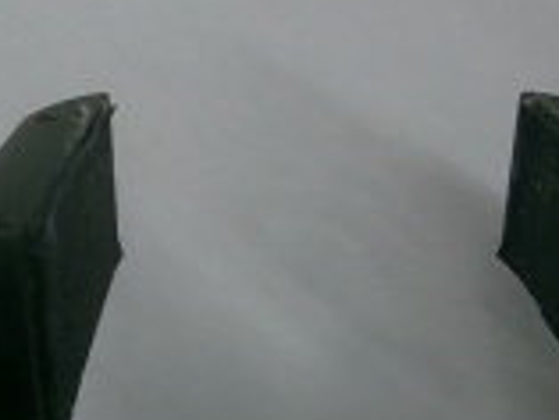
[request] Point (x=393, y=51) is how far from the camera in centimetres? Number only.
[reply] 13.8
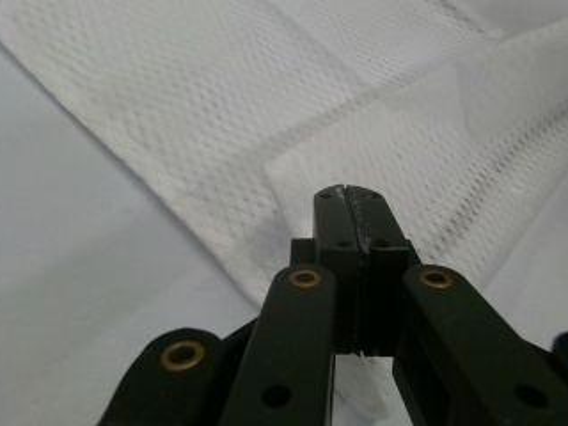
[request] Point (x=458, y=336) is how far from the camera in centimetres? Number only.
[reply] 5.9
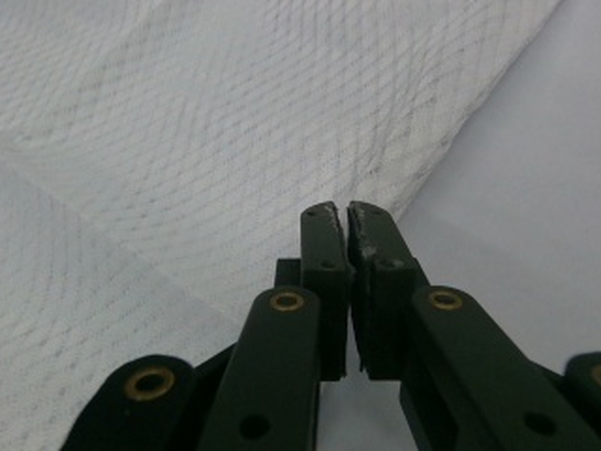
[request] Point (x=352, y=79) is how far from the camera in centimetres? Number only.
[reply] 15.5
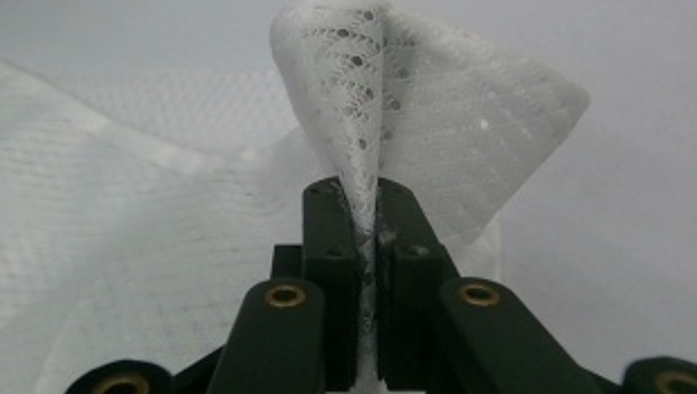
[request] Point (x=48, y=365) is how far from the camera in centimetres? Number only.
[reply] 18.1
